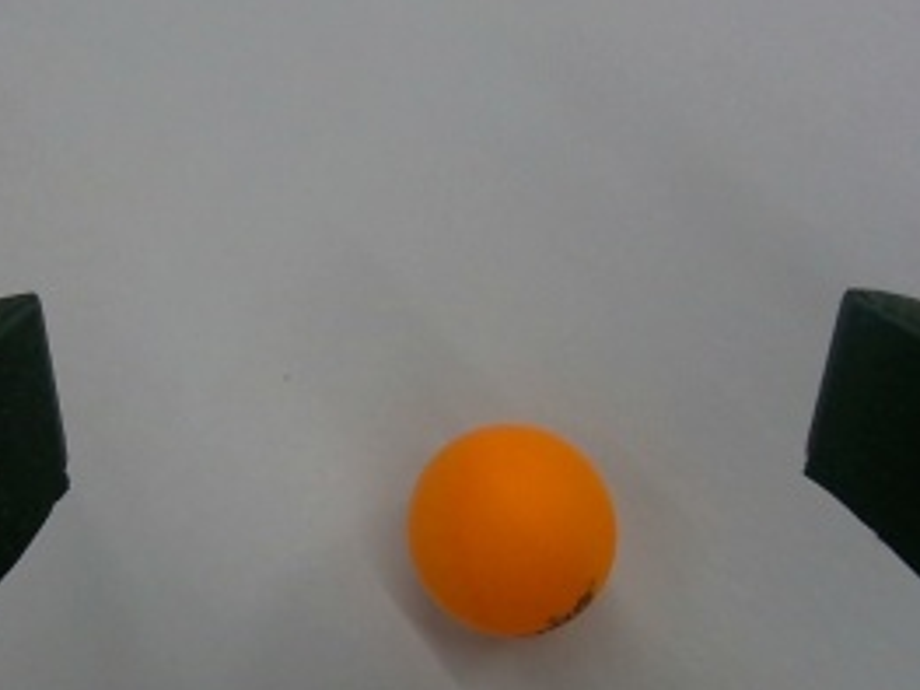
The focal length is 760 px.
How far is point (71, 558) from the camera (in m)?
0.166
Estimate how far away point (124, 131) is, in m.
0.213
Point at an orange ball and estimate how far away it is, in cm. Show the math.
Location: (512, 527)
Endpoints: (512, 425), (512, 635)
Size in pixels = 635 - 425 = 210 px
Physical size ≈ 3.7 cm
Depth = focal length * physical size / size in pixels = 760 * 3.7 / 210 = 13.4 cm
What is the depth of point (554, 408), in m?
0.174
